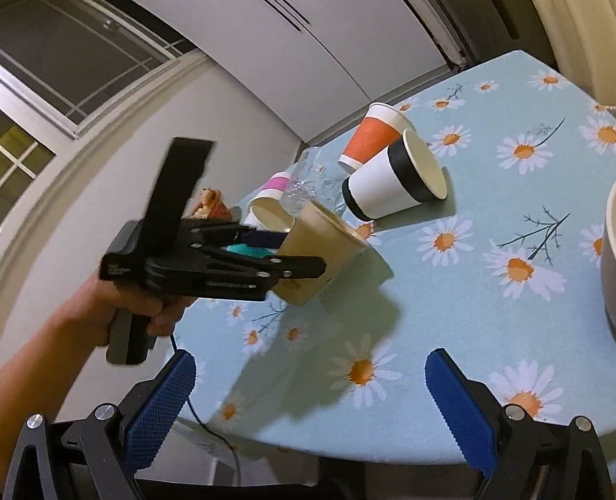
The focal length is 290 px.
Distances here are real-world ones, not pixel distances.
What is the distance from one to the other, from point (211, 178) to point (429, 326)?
1122mm

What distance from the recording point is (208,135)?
1.193m

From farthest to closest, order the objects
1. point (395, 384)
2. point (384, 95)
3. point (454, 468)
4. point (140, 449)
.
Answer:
point (384, 95), point (454, 468), point (395, 384), point (140, 449)

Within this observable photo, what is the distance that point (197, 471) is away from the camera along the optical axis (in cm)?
67.9

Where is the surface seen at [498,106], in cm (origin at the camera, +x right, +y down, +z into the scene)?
(23.5, -18.5, 26.6)

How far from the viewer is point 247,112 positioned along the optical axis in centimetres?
146.3

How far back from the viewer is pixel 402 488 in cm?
41.5

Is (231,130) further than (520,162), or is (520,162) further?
(231,130)

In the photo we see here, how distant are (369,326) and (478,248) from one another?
0.382 feet

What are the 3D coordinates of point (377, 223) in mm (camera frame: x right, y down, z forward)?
(76, -29, 308)

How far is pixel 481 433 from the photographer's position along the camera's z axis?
0.057m

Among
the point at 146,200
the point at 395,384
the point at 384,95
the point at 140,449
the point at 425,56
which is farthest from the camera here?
the point at 384,95

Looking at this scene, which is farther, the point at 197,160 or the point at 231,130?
the point at 231,130

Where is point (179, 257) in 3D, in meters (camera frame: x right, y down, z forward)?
(-0.088, 0.004, 0.184)

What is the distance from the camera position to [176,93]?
3.635 feet

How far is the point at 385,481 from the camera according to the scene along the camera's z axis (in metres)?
0.448

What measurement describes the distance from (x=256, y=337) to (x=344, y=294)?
136 mm

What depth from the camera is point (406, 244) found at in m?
0.263

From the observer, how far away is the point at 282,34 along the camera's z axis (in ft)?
3.908

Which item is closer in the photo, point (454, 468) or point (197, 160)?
point (197, 160)

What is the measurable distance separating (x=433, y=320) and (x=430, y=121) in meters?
0.284

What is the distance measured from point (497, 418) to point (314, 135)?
181.0 cm

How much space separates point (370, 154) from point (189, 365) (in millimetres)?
290
